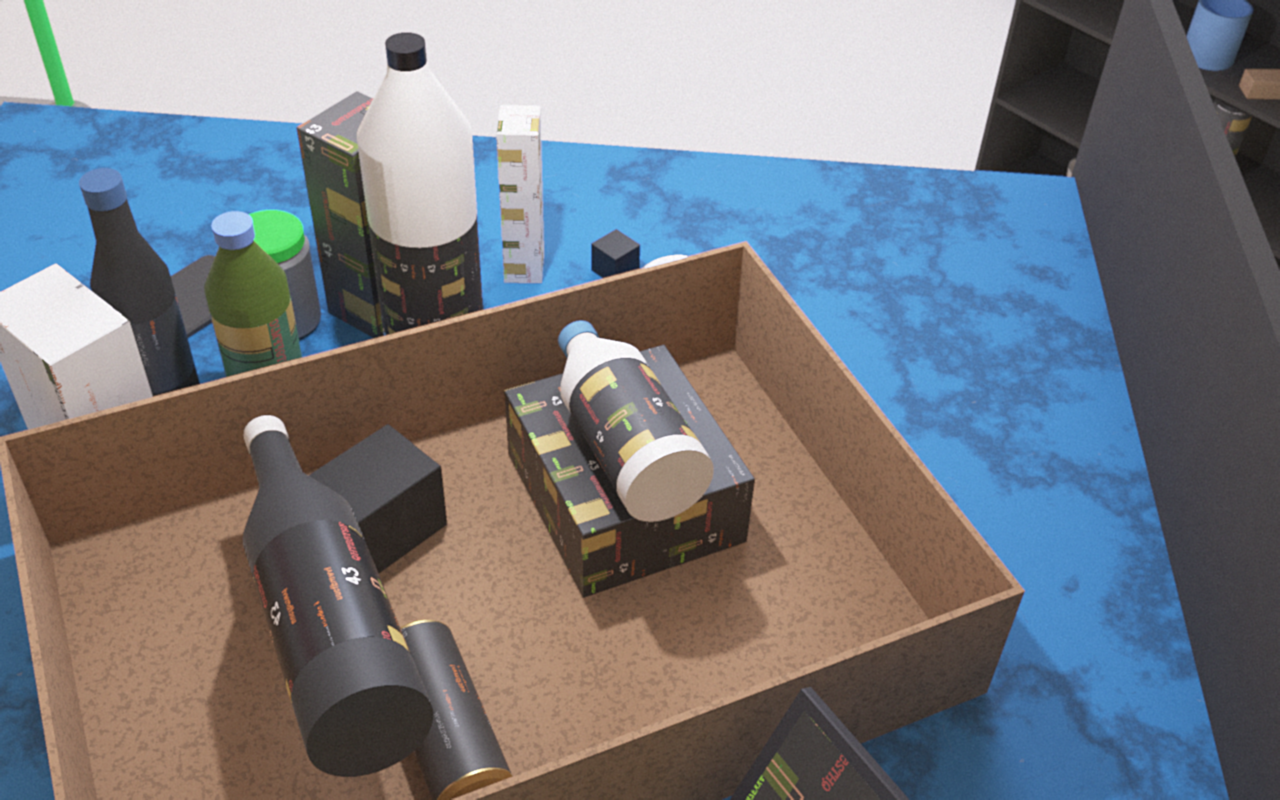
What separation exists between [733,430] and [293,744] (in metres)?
0.442

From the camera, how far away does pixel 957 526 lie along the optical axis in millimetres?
950

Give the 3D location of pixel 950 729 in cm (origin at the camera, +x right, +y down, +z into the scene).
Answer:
(21.9, 23.2, 96.4)

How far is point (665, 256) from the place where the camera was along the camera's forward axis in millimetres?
1331

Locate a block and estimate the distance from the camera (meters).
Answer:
[614,254], 1.278 meters

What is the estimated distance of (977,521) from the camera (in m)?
1.102

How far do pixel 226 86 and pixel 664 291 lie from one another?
220.7cm

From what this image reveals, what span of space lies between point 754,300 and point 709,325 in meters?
0.056

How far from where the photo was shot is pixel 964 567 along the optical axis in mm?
957

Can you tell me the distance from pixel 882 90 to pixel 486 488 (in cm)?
226.1

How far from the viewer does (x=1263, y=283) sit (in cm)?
95.3

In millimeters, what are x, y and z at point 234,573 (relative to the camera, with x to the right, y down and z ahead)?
(-308, 132, 1039)

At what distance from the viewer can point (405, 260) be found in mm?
1094

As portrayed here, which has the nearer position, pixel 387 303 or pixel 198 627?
pixel 198 627

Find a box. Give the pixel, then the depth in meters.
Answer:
[521,193], 1.222 meters

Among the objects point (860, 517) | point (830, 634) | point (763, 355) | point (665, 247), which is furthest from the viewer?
point (665, 247)

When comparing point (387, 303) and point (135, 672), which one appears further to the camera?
point (387, 303)

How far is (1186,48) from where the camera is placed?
46.36 inches

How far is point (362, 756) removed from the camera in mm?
812
